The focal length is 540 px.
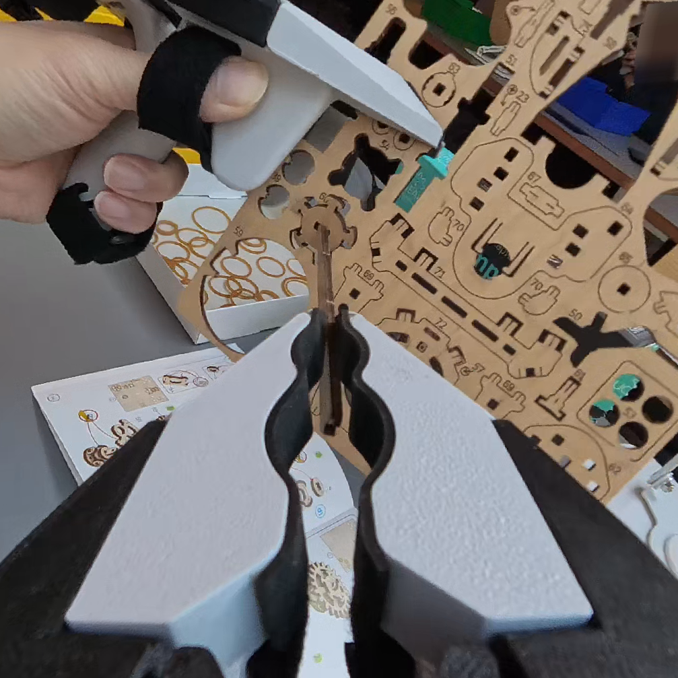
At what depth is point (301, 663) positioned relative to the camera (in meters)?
0.260

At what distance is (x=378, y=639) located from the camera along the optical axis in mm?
267

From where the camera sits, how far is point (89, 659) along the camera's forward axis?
59 millimetres

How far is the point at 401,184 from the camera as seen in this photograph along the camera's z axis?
0.632ft

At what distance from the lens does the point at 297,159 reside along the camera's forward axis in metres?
0.207

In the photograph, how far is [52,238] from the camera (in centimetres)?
41.4

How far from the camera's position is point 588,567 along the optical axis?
0.069m

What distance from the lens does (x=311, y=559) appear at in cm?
30.1

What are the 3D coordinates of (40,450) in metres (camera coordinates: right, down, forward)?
(-0.162, 0.062, 0.290)

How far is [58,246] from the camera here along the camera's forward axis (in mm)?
411
